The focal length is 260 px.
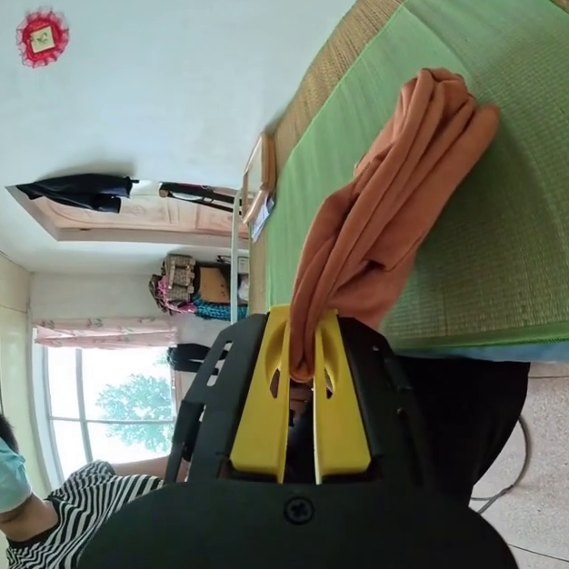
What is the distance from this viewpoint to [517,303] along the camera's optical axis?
0.29 m

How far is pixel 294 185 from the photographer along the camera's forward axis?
122.0cm

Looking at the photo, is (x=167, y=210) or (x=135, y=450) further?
(x=135, y=450)

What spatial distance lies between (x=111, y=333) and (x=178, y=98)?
14.014 ft

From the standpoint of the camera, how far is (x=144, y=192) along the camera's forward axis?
90.85 inches

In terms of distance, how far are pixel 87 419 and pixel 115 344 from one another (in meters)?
1.87

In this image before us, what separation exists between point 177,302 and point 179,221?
1.30 meters

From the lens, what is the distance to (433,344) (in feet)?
1.44

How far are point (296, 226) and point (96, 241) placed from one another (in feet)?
10.65

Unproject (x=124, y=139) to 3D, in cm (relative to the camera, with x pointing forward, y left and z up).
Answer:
(148.1, 113.5, 105.0)

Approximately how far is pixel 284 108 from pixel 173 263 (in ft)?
9.88

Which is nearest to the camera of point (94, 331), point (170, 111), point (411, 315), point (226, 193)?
point (411, 315)

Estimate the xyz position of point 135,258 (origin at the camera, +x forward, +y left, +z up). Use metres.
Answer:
(3.812, 2.424, 0.468)

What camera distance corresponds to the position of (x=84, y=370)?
4.00 m

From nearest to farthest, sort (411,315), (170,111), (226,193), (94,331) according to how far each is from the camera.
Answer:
(411,315) < (170,111) < (226,193) < (94,331)

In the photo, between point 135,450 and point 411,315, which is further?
point 135,450

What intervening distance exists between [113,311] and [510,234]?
5172 mm

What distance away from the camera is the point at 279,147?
1.48 m

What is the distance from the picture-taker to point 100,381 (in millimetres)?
4112

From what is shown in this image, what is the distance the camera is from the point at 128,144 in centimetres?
153.4

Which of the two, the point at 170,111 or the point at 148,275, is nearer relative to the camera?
the point at 170,111

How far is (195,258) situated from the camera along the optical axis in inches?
162.41

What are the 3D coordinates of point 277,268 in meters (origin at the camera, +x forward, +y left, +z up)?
(1.384, 0.038, 0.087)
